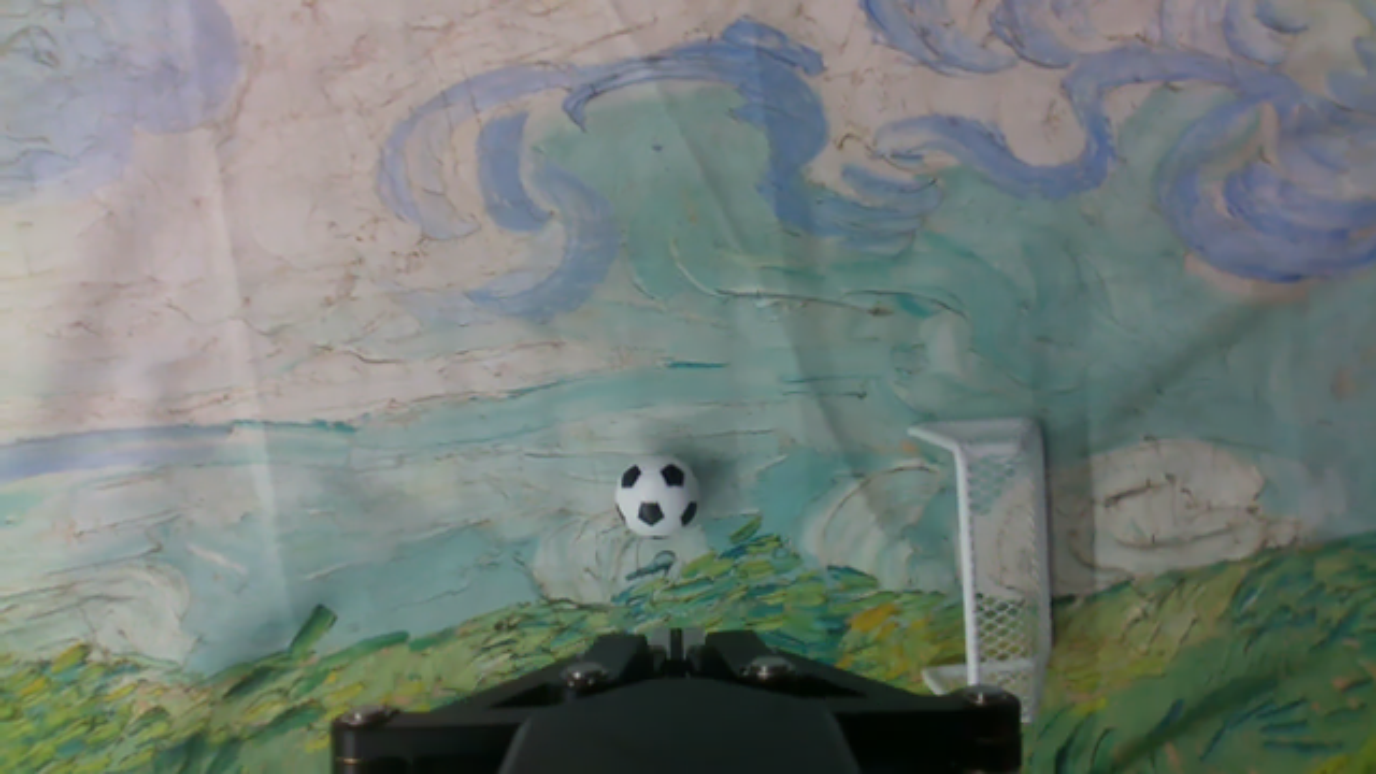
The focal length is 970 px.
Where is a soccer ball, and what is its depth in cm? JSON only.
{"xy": [656, 491], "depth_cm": 38.3}
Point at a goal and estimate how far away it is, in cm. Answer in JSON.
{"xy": [992, 443], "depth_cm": 36.7}
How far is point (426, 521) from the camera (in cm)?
40.7
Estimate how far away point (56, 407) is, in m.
0.39
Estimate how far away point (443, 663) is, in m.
0.41
